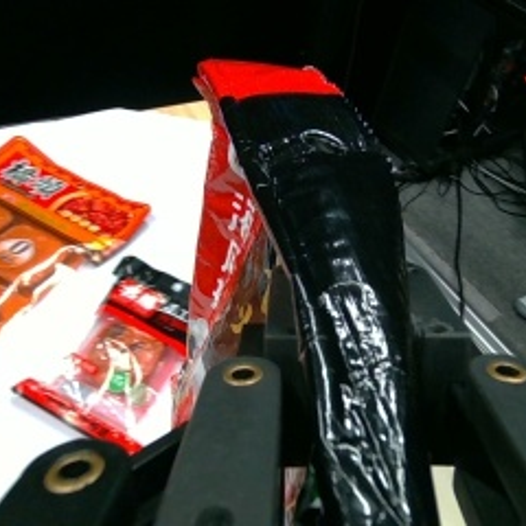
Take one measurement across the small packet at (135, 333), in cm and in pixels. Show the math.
True size ≈ 14.7 cm
Edges: (78, 428), (169, 278)
Size in pixels = √((169 - 78)² + (428 - 278)²) = 175 px
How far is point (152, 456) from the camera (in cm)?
6.5
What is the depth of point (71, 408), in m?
0.35
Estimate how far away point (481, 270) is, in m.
1.55
